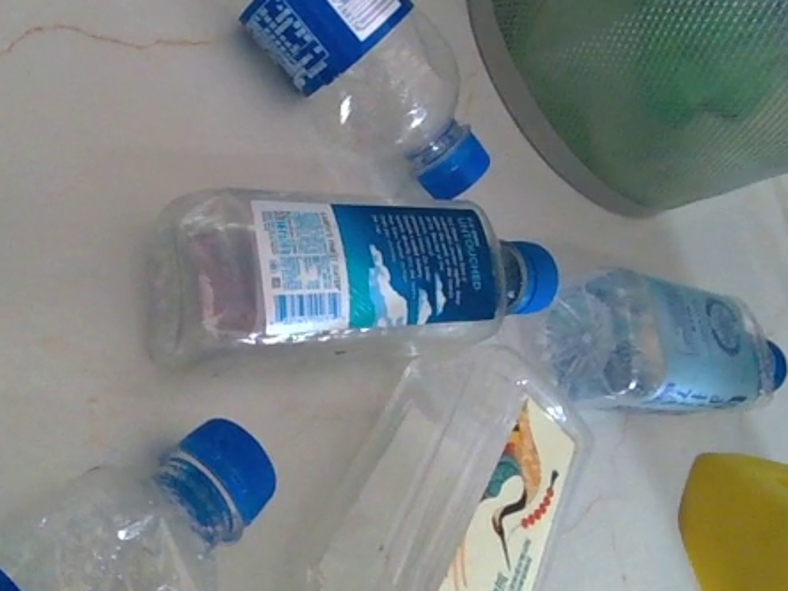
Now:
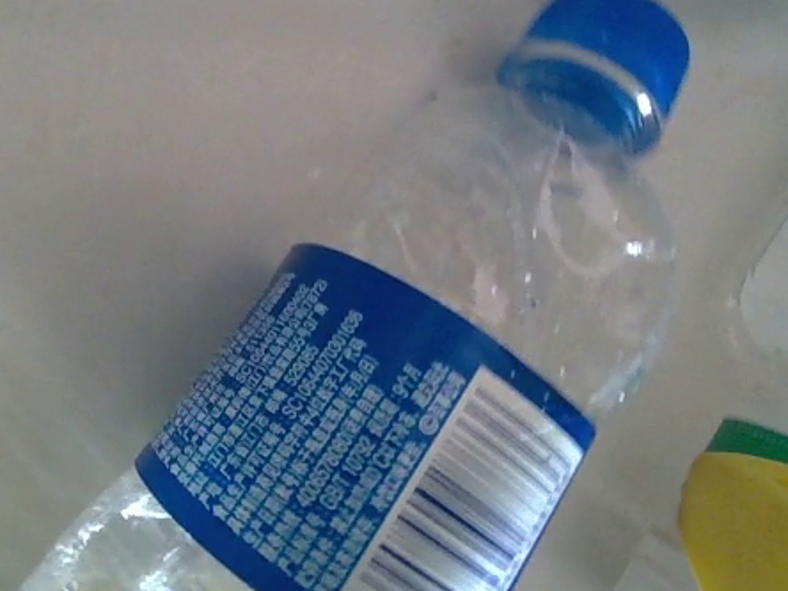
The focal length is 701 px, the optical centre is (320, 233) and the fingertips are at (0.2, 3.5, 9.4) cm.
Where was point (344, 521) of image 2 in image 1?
out of view
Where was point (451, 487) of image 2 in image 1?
out of view
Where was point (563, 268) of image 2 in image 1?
out of view
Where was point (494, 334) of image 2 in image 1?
out of view
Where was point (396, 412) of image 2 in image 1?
out of view
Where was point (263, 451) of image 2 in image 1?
out of view
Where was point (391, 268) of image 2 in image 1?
[17, 575]
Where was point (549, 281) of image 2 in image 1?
out of view
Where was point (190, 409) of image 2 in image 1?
out of view
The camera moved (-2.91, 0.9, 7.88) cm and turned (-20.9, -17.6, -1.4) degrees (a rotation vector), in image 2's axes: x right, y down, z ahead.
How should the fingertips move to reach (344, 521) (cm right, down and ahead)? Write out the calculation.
Same point in image 1: out of view, so can't triangulate
Estimated depth ≈ 8.0 cm
Right of the camera = (x - centre x) × depth / focal length = (344 - 320) × 8.0 / 701 = 0.3 cm
Down from the camera = (y - centre y) × depth / focal length = (521 - 233) × 8.0 / 701 = 3.3 cm
Offset = (right, down, depth) - fingertips = (0.3, 3.3, 8.0) - (0.2, 3.5, 9.4) = (0.1, -0.2, -1.4) cm
Would the fingertips close on that exact spot? yes
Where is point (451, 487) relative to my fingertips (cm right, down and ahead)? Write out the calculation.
Same point in image 1: out of view, so can't triangulate
Estimated depth ≈ 8.4 cm
Right of the camera = (x - centre x) × depth / focal length = (451 - 320) × 8.4 / 701 = 1.6 cm
Down from the camera = (y - centre y) × depth / focal length = (487 - 233) × 8.4 / 701 = 3.0 cm
Offset = (right, down, depth) - fingertips = (1.6, 3.0, 8.4) - (0.2, 3.5, 9.4) = (1.4, -0.5, -1.0) cm
Would the fingertips close on that exact spot? yes
